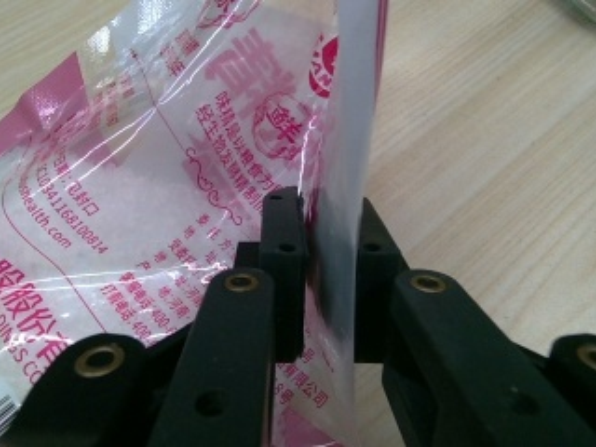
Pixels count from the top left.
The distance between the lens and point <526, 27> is 17.0 cm.
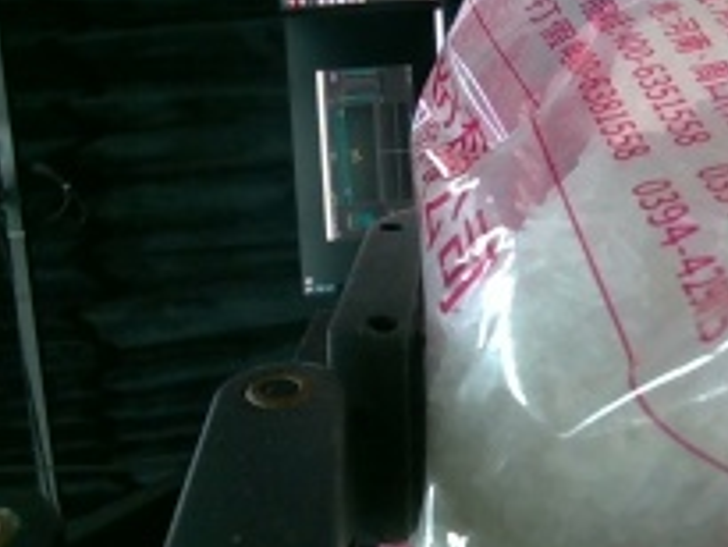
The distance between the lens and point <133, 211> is 187.2 cm.
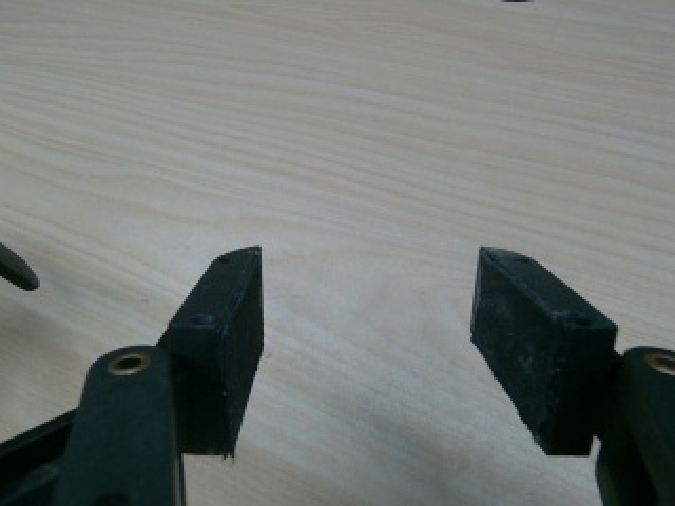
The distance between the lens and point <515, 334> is 8.3 cm.
